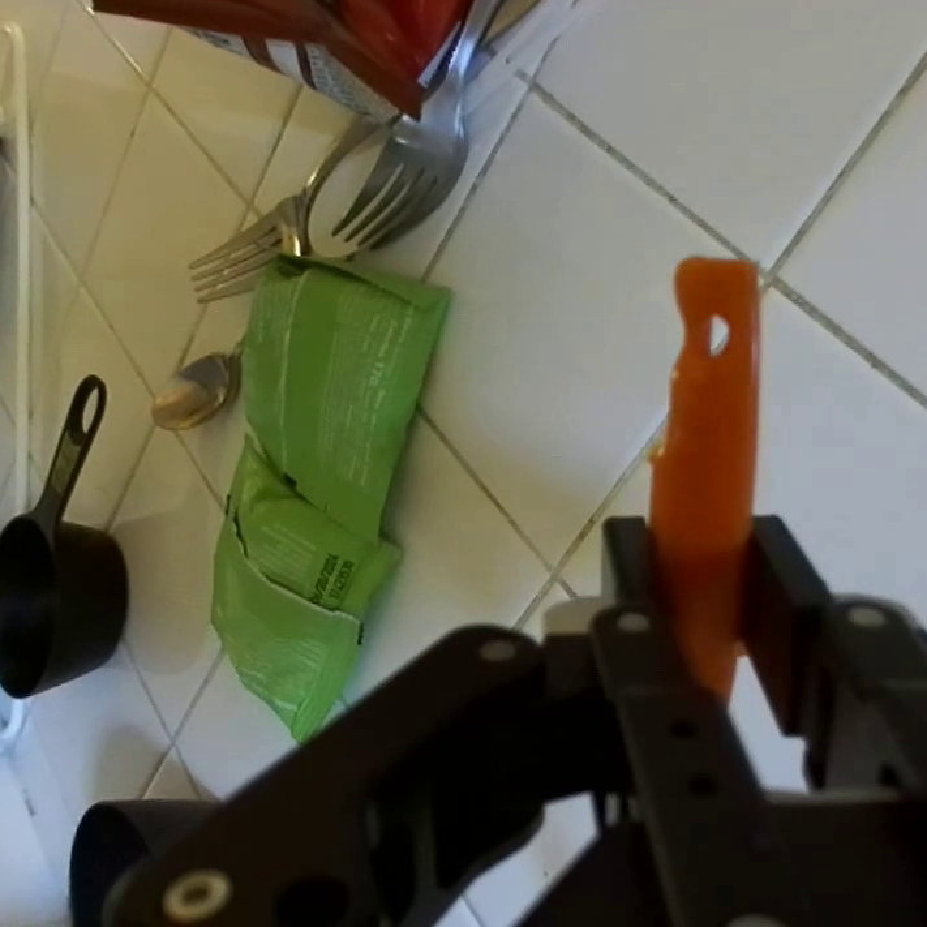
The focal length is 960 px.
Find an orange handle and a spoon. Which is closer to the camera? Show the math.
Orange handle: pixel (708, 453), depth ~ 15.7 cm
Spoon: pixel (198, 394), depth ~ 42.3 cm
Compare the depths: 15.7 < 42.3
Closer to the camera: orange handle
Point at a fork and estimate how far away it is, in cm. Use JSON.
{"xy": [407, 188], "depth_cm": 33.7}
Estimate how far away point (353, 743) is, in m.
0.102
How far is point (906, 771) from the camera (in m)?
0.094
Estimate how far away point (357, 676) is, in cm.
37.3
